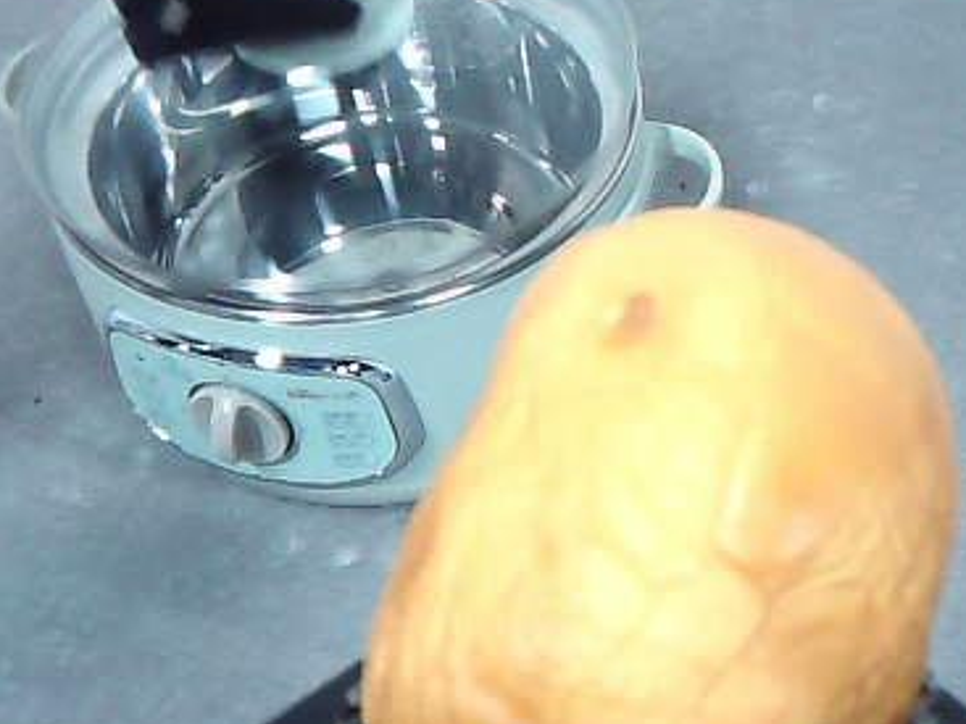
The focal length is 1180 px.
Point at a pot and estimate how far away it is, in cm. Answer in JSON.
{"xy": [322, 230], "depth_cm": 58.3}
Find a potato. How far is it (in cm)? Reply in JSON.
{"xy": [651, 638], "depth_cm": 9.4}
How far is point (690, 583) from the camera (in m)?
0.094
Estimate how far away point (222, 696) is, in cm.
47.0
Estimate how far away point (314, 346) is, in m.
0.421
